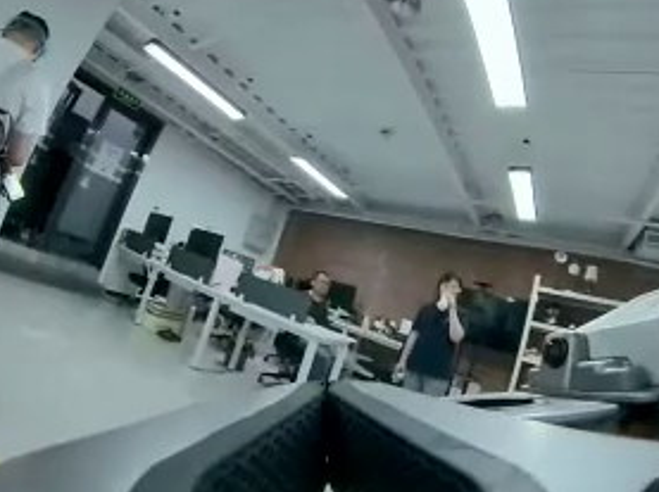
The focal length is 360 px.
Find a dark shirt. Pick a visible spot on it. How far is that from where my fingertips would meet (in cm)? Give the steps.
Where the fingertips would meet: at (346, 373), depth ≈ 11.0 cm
Dark shirt: at (434, 348), depth ≈ 256.7 cm
Ahead = object depth - fingertip depth = 256.7 - 11.0 = 245.7 cm
Right of the fingertips ≈ 85.2 cm
Down from the fingertips ≈ 101.5 cm
Total distance = √(ahead² + right² + down²) = √(245.7² + 85.2² + 101.5²) = 279.2 cm
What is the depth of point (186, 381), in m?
2.650
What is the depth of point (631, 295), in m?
3.528
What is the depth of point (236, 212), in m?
5.251
